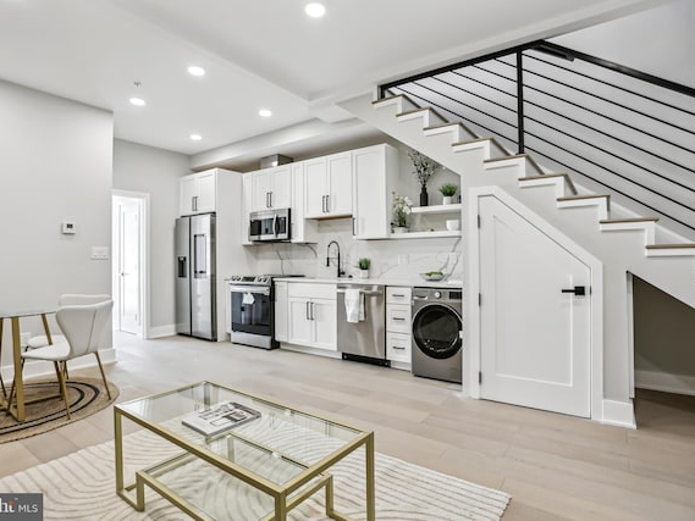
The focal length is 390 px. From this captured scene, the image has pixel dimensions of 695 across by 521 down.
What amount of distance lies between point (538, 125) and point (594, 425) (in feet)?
9.07

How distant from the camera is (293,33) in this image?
303 centimetres

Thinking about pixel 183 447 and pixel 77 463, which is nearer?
pixel 183 447

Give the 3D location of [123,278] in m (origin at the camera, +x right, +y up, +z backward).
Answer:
(-3.54, -0.29, -6.12)

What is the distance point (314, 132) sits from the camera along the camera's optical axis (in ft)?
15.5

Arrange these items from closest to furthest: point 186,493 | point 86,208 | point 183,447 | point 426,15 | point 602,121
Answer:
1. point 183,447
2. point 186,493
3. point 426,15
4. point 602,121
5. point 86,208

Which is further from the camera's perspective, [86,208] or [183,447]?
[86,208]

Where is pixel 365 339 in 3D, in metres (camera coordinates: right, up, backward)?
(0.20, -0.86, -4.19)

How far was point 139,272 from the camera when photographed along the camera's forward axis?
568cm

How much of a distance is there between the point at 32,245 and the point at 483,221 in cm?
430

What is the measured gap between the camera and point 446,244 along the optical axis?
434cm

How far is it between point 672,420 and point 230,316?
4.87m

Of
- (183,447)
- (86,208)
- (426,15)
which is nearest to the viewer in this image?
(183,447)

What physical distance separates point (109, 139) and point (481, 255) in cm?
423

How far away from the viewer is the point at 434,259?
14.5 ft

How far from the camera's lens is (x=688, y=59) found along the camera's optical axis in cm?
321

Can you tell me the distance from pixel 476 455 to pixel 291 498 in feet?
3.79

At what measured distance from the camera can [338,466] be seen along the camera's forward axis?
6.90ft

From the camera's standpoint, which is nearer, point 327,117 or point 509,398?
point 509,398

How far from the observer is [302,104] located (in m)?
4.23

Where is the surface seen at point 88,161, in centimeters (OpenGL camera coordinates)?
(-285, 109, -426)

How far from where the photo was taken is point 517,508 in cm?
176

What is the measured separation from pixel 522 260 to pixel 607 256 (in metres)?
0.55
